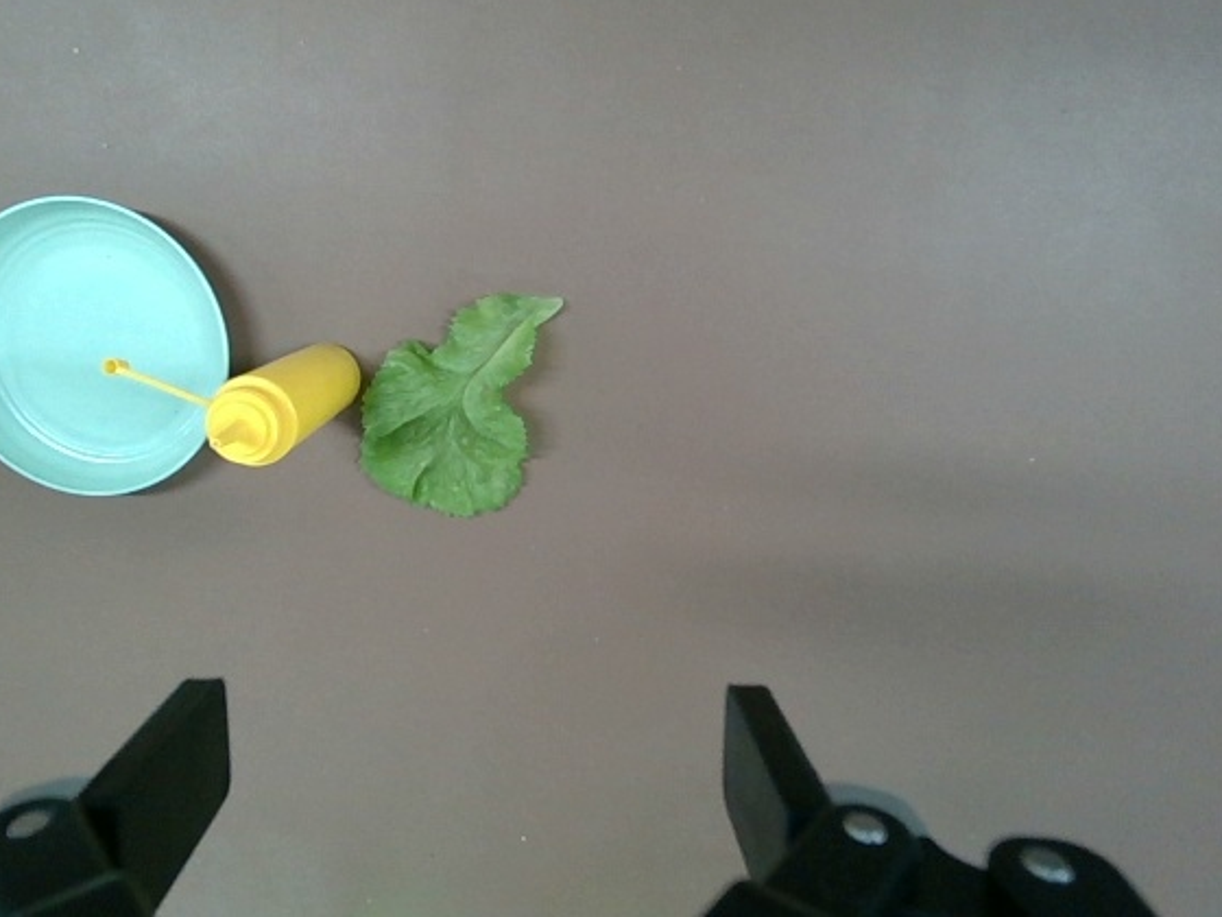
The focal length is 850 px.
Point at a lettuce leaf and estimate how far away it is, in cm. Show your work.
Pixel: (444, 446)
Edge pixels: (428, 507), (473, 303)
Span in pixels = sqrt((473 - 428)**2 + (507 - 303)**2) = 209 px
Physical span ~ 14.2 cm
Depth = focal length * physical span / span in pixels = 850 * 14.2 / 209 = 57.8 cm
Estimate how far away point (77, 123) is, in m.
0.55
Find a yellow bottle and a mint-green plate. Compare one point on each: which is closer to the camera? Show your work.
Yellow bottle: at (280, 402), depth ~ 42.9 cm
Mint-green plate: at (66, 282), depth ~ 56.2 cm
Comparison: 42.9 < 56.2
Closer to the camera: yellow bottle
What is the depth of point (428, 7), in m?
0.52
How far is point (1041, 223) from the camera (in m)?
0.52
